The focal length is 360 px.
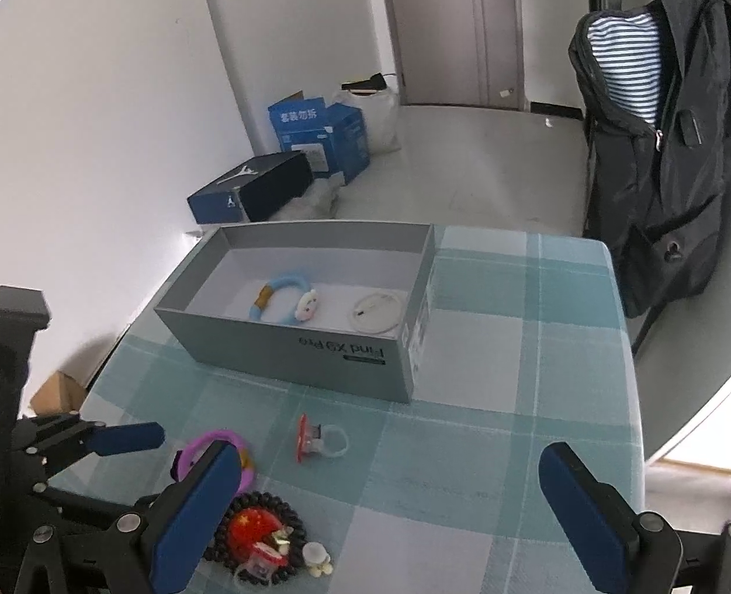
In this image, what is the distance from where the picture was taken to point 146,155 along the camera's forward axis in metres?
0.873

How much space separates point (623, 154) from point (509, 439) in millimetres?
342

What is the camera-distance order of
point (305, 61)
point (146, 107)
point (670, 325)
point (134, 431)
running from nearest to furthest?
point (134, 431), point (670, 325), point (146, 107), point (305, 61)

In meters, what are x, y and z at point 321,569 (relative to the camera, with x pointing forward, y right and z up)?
(0.142, -0.025, -0.134)

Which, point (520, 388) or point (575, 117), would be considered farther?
point (575, 117)

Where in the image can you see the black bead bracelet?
[257, 536]

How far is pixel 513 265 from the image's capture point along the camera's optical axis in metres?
0.273

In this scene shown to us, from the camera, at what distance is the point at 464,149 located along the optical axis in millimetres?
1519

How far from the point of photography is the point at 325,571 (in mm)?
141

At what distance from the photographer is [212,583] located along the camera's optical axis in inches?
5.63

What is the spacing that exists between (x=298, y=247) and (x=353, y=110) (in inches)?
49.67

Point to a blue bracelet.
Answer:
(282, 297)

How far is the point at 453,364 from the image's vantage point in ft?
0.720

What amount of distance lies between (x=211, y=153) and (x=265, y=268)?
40.37 inches

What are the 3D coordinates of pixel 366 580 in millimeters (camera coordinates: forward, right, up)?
(137, -2, -138)

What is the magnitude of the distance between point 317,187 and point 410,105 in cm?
149.0

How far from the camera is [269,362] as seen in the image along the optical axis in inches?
8.68

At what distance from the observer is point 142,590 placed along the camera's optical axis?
0.131 ft

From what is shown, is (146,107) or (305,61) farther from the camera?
(305,61)
